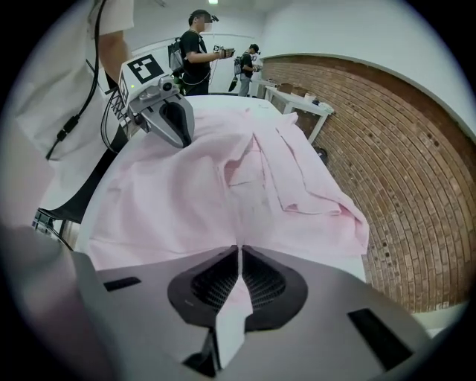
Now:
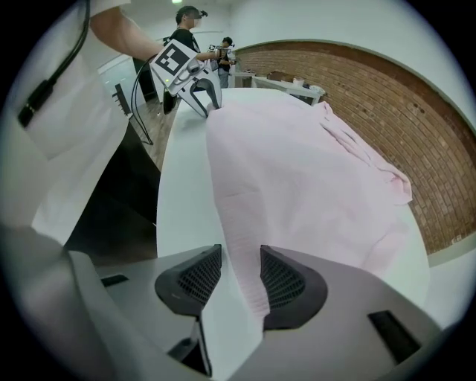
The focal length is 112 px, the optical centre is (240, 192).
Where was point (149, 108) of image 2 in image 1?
hidden
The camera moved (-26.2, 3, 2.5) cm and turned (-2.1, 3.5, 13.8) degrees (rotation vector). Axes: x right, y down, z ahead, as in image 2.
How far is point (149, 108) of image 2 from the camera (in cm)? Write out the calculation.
Same point in image 1: hidden, so can't triangulate
Estimated depth ≈ 271.0 cm
